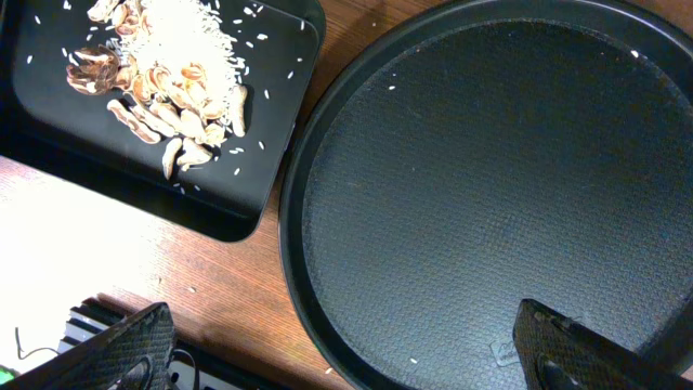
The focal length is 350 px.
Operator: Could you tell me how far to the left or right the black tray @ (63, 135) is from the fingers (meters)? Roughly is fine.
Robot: 0.25 left
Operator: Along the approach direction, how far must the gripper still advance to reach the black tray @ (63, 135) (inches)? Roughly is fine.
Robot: 9
